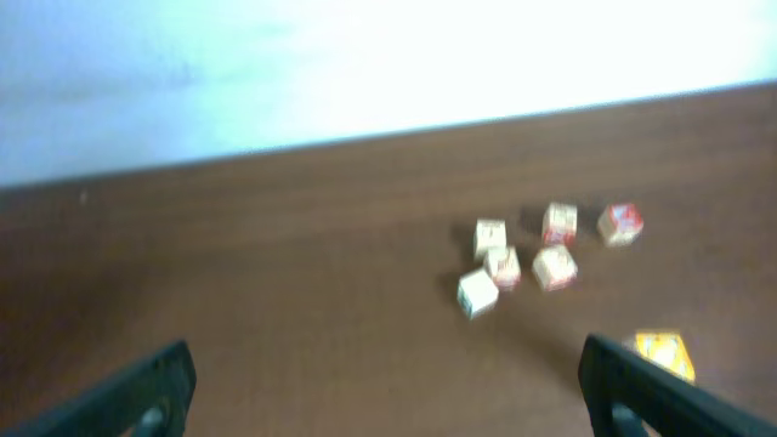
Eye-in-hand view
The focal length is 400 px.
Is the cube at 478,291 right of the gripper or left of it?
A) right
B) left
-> A) right
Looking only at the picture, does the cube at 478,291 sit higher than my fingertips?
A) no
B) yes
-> B) yes
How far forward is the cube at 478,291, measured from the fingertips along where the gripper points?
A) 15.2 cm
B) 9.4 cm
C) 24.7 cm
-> C) 24.7 cm
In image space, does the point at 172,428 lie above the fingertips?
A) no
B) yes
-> A) no
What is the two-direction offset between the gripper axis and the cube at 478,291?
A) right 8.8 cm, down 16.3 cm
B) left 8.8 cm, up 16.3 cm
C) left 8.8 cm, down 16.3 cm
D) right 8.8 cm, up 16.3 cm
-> A) right 8.8 cm, down 16.3 cm
